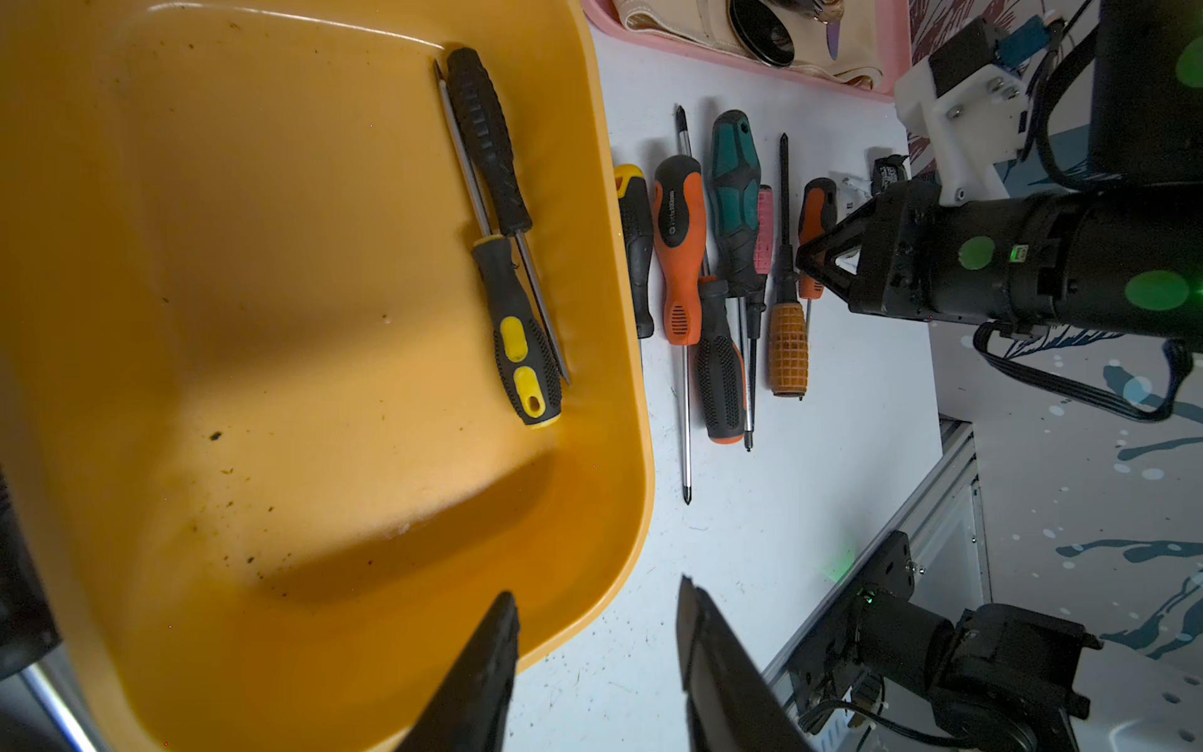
storage box pixel	(261, 326)
pixel of the black-and-yellow handle	(524, 351)
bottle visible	No.
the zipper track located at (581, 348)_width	Not in view.
